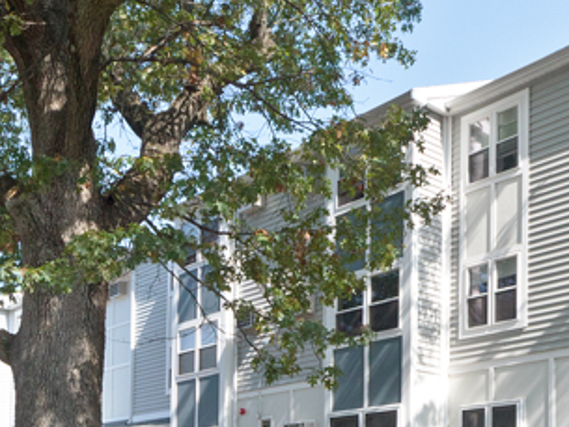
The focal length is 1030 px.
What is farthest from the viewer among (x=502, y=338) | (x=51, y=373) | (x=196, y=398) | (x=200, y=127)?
(x=196, y=398)

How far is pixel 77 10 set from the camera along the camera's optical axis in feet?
37.6

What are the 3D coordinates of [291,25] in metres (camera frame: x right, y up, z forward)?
(0.11, 2.74, 15.13)

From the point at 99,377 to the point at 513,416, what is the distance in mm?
8395

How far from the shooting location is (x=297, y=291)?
12725 millimetres

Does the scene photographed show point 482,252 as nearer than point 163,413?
Yes

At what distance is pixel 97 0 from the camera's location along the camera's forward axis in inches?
439

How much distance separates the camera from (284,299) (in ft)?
41.0

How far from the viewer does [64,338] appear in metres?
11.5

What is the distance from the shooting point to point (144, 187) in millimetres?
12592

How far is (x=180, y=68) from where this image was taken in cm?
1448

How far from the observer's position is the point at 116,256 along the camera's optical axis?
10903 mm

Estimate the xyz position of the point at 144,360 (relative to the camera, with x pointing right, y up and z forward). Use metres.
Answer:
(-3.94, -4.15, 29.02)

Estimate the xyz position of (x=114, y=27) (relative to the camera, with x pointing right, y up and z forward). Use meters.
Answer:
(-2.41, 2.65, 14.83)

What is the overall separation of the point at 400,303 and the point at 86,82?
28.5 ft

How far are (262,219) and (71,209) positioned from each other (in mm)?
11899

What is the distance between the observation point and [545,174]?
17.8 meters

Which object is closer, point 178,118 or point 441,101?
point 178,118

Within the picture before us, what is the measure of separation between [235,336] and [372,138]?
10.7 metres

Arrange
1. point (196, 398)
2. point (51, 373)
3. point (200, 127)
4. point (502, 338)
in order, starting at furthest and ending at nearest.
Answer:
point (196, 398) > point (502, 338) > point (200, 127) > point (51, 373)

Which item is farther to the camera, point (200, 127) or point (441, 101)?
point (441, 101)

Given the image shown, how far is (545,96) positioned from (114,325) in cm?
1696

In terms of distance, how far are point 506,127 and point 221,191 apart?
8.70 metres
